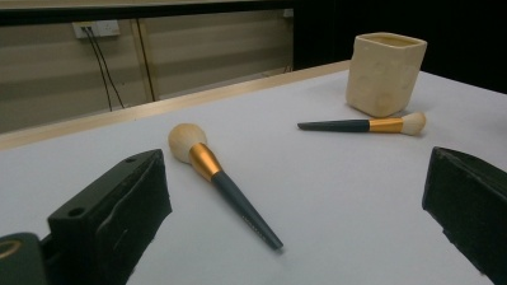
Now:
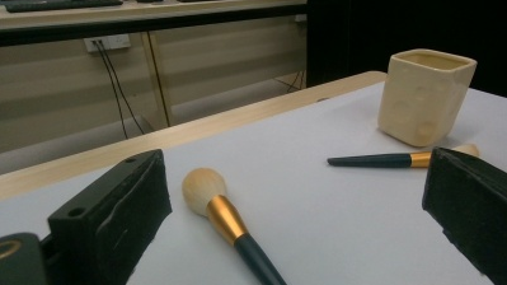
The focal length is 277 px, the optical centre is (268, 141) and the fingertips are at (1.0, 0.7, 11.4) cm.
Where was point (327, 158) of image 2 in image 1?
[297, 123]
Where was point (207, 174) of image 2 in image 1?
[190, 127]
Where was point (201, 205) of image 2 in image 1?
[184, 151]
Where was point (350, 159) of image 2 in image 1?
[316, 124]
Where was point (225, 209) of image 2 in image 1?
[204, 153]
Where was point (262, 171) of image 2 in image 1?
[240, 132]
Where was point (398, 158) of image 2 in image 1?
[357, 123]
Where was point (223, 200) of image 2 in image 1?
[202, 146]
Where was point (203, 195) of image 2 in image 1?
[186, 142]
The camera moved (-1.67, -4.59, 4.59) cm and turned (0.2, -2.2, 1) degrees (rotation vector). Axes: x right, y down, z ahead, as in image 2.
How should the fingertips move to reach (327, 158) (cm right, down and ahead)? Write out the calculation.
In image 1: (297, 123)
Lens distortion: small
With the camera's turn undone = (297, 123) rotated by (-0.2, 2.2, -1) degrees = (307, 123)
Disparity in y = 123 - 158 = -35 px
Pixels from centre = 123 - 141 = -18 px
Depth = (focal length * move down - pixels from centre * move ahead) / disparity = (277 * (-4.59) - (-18) * 4.59) / (-35) = (-1271.43 - (-82.62)) / (-35) = -1188.81 / (-35) = 34.0 cm
Right of the camera = (x - centre x) * depth / focal length = (327 - 268) * 34.0 / 277 = 7.2 cm
Down from the camera = (y - centre y) * depth / focal length = (158 - 141) * 34.0 / 277 = 2.1 cm
Offset = (right, down, depth) - fingertips = (7.2, 2.1, 34.0) - (1.0, 0.7, 11.4) = (6.2, 1.4, 22.6) cm
Is that point where the fingertips would close? no
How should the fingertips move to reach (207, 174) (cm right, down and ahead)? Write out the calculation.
In image 1: (190, 127)
Lens distortion: small
With the camera's turn undone = (190, 127) rotated by (-0.2, 2.2, -1) degrees = (201, 129)
Disparity in y = 129 - 174 = -45 px
Pixels from centre = 129 - 141 = -12 px
Depth = (focal length * move down - pixels from centre * move ahead) / disparity = (277 * (-4.59) - (-12) * 4.59) / (-45) = (-1271.43 - (-55.08)) / (-45) = -1216.35 / (-45) = 27.0 cm
Right of the camera = (x - centre x) * depth / focal length = (207 - 268) * 27.0 / 277 = -5.9 cm
Down from the camera = (y - centre y) * depth / focal length = (174 - 141) * 27.0 / 277 = 3.2 cm
Offset = (right, down, depth) - fingertips = (-5.9, 3.2, 27.0) - (1.0, 0.7, 11.4) = (-6.9, 2.5, 15.6) cm
Is that point where the fingertips would close? no
